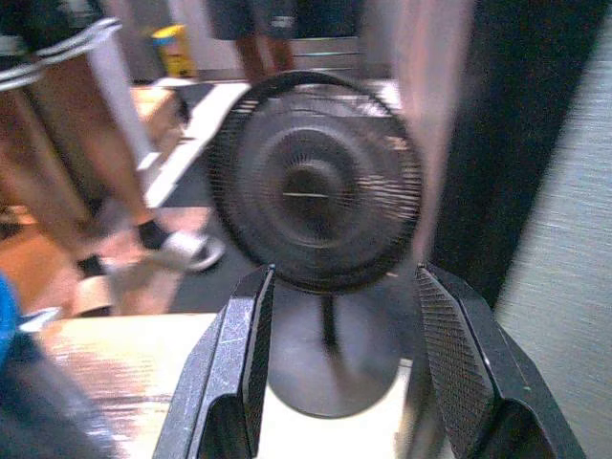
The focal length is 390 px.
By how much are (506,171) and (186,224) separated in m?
1.11

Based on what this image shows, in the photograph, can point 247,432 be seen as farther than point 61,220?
No

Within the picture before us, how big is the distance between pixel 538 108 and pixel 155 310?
3.162ft

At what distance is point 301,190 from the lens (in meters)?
0.55

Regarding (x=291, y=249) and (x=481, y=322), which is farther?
(x=291, y=249)

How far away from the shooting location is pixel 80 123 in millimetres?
872

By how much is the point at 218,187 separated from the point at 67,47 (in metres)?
0.47

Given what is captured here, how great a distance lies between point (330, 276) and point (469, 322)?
500 millimetres

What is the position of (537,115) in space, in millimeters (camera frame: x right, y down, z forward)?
(115, -54, 192)

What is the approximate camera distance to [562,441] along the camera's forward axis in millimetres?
62

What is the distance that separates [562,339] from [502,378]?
10.07 inches

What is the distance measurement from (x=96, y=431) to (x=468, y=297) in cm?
68.7

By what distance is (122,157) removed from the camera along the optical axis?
0.94 metres

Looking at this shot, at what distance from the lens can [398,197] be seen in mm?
498

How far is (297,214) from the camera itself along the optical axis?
569 mm

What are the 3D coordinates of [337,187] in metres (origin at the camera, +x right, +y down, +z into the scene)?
(0.038, -0.049, 0.532)

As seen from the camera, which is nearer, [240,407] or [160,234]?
[240,407]

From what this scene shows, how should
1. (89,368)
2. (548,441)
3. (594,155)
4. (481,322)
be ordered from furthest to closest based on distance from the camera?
(89,368)
(594,155)
(481,322)
(548,441)

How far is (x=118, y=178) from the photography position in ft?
3.10

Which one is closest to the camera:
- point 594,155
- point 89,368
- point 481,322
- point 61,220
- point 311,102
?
point 481,322

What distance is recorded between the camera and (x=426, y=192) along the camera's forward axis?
1.563ft

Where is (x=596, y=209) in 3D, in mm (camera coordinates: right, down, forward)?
(149, -7, 200)

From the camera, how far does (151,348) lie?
705mm
